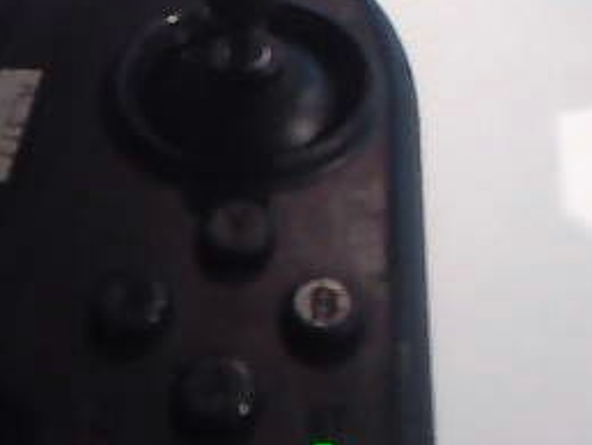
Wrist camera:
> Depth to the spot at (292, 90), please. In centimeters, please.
11.6
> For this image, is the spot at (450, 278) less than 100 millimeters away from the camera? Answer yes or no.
no
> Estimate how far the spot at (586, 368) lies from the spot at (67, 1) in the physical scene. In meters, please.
0.088
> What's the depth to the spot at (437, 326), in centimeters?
15.0
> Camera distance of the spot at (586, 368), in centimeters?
14.7
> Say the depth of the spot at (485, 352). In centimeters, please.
14.8
